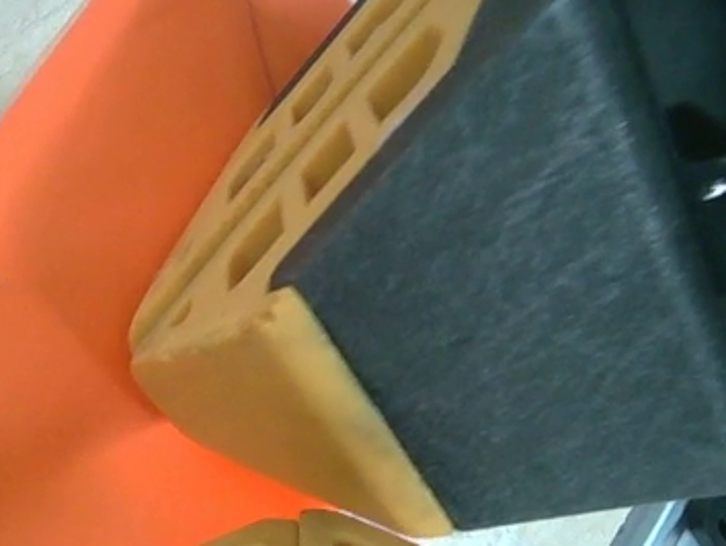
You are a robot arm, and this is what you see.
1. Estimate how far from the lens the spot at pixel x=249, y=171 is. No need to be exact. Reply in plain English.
Roughly 10 centimeters.
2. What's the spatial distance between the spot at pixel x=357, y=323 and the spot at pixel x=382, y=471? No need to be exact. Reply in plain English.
My estimate is 2 centimeters.
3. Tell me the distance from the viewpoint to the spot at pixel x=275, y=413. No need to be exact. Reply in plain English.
Around 8 centimeters.
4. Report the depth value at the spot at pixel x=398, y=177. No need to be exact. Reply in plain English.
Approximately 7 centimeters.
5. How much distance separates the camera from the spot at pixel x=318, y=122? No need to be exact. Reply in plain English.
9 centimeters, roughly.
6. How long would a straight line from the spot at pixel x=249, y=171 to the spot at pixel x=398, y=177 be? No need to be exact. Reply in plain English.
Around 4 centimeters.
